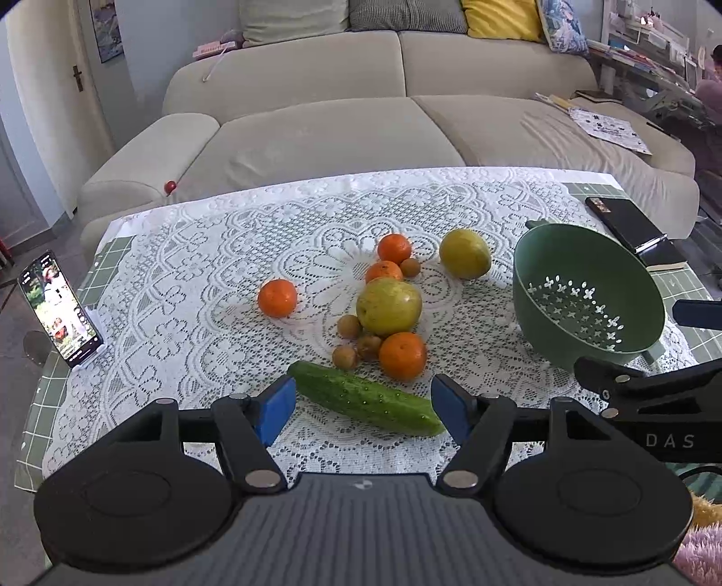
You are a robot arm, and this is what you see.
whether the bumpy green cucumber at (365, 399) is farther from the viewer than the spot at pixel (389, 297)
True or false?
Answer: False.
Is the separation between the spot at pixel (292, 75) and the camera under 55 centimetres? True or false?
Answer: False.
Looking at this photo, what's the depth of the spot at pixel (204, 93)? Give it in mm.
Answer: About 1031 millimetres.
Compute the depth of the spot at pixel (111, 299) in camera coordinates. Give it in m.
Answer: About 0.44 metres.
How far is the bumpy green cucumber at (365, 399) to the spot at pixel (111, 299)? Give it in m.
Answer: About 0.45 metres.
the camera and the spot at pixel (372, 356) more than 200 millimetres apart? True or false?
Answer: True.
